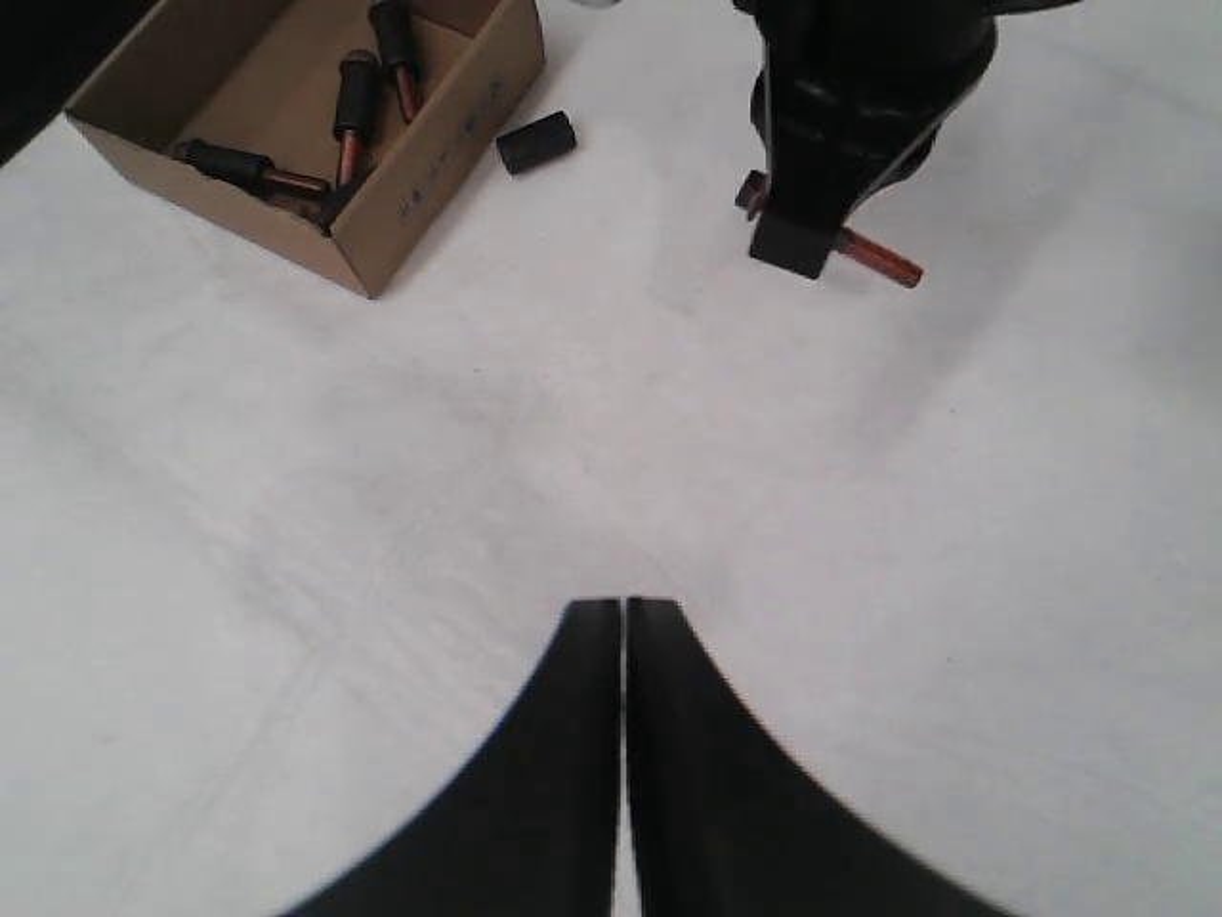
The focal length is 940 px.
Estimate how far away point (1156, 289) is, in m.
0.382
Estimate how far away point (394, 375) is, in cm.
39.9
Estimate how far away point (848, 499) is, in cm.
36.1
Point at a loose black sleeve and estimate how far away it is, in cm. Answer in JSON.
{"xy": [535, 146], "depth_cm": 42.4}
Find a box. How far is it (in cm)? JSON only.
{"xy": [430, 182], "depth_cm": 41.1}
